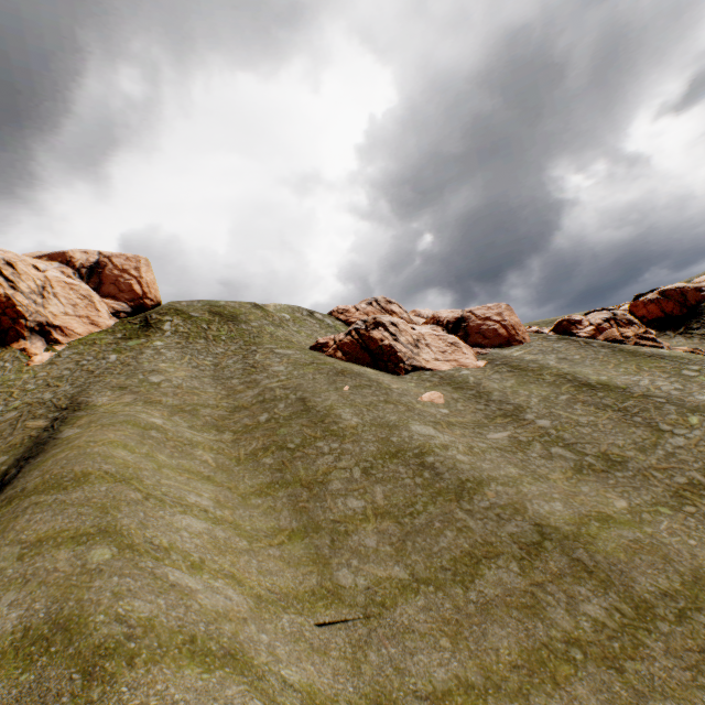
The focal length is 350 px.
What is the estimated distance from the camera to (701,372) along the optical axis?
91.7 feet

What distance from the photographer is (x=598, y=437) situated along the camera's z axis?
21609 mm

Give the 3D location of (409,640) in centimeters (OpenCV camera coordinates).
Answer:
(172, 875, 1071)

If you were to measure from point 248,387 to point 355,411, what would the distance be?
410 inches

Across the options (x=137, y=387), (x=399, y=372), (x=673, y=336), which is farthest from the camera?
(x=673, y=336)

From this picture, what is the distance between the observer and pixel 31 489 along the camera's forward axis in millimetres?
12602

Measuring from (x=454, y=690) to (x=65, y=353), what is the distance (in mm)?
40550

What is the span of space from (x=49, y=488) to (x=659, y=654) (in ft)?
66.4

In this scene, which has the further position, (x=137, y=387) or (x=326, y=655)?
(x=137, y=387)

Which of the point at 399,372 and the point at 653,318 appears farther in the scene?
the point at 653,318

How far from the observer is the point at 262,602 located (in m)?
10.8

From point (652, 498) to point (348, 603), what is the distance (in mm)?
15290

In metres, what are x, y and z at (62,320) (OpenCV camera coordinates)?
(-30.96, -3.47, 37.59)

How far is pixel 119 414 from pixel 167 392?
249 inches

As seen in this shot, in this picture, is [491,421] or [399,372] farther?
[399,372]

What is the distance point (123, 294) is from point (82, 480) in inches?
1578

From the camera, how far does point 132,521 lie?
443 inches

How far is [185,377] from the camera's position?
30500 mm

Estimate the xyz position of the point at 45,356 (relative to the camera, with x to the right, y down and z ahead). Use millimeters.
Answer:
(-28965, 364, 33281)

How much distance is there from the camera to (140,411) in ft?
72.3

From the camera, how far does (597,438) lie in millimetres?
21500

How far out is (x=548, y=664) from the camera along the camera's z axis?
10.2m

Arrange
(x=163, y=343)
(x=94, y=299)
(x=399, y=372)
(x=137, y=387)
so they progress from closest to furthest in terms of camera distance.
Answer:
(x=137, y=387) → (x=399, y=372) → (x=163, y=343) → (x=94, y=299)
